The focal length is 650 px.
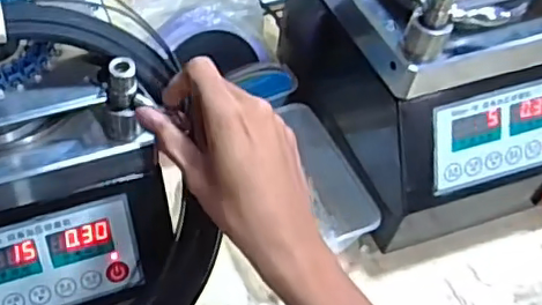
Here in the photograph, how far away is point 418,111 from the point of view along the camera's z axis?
611 millimetres

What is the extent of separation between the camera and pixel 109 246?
1.729 feet

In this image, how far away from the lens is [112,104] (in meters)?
0.467

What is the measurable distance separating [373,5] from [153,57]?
0.796 ft

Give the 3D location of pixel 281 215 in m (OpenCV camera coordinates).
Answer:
(0.005, 0.039, 0.412)

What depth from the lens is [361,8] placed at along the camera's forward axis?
2.047 feet

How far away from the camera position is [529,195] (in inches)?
29.14

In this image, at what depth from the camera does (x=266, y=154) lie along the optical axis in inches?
16.31

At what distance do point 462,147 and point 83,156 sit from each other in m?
0.362

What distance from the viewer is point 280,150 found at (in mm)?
424

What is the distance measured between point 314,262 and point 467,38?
0.315m

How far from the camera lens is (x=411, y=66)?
0.576 metres

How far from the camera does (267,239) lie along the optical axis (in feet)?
1.331

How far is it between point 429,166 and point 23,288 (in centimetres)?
38.5

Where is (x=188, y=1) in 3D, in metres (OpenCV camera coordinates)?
(-0.096, -0.174, 0.739)

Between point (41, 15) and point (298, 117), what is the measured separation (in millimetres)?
381

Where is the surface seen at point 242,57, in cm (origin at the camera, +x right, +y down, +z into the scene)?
(-3.7, -11.3, 77.4)

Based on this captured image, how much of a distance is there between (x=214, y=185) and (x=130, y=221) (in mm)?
146
